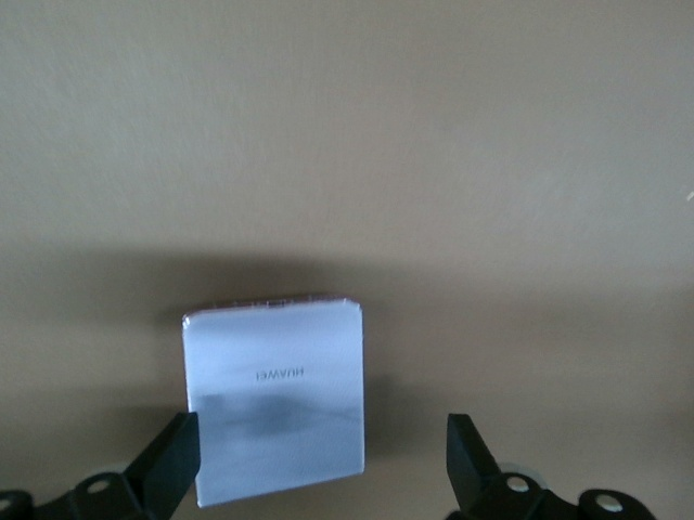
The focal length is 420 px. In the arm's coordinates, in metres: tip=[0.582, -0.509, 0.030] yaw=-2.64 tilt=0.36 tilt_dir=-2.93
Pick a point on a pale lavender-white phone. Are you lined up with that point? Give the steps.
Pale lavender-white phone: pixel (273, 402)
Where the gripper would land: (319, 414)
Offset right in the picture ~ -0.017 m
Offset up in the picture ~ 0.008 m
Picture right, in the arm's axes = (cos(yaw), sin(yaw)) = (cos(-2.64), sin(-2.64)) = (-0.877, -0.481)
Picture up, in the arm's axes = (-sin(yaw), cos(yaw)) = (0.481, -0.877)
Move = offset right * picture right + offset up * picture up = -0.017 * (-0.877, -0.481) + 0.008 * (0.481, -0.877) = (0.019, 0.001) m
New position = tip + move = (0.582, -0.509) + (0.019, 0.001) = (0.601, -0.508) m
Length of the move = sqrt(0.019**2 + 0.001**2) = 0.019 m
Lined up (within 0.02 m)? 0.019 < 0.02, so yes
